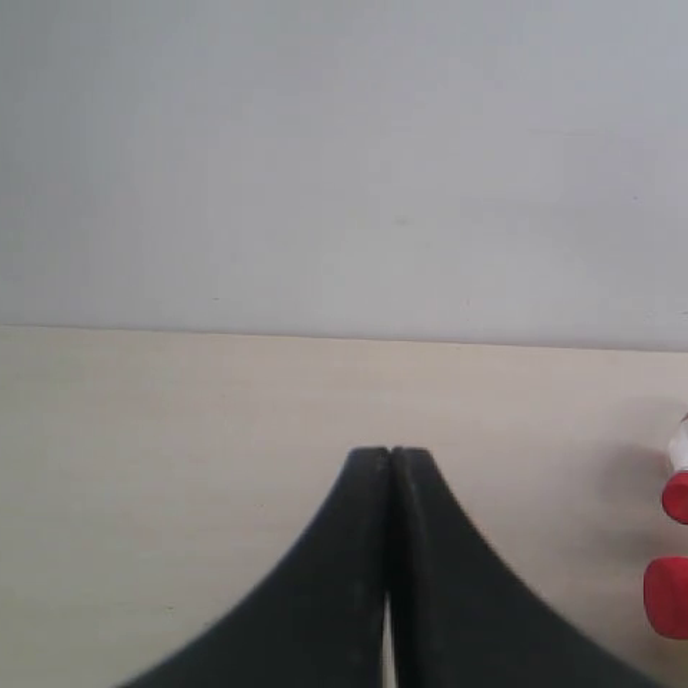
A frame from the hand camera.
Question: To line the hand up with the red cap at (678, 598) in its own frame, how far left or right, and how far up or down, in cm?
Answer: You'd move 15cm right and 20cm down.

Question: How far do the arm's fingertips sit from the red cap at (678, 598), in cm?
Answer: 31cm, roughly.

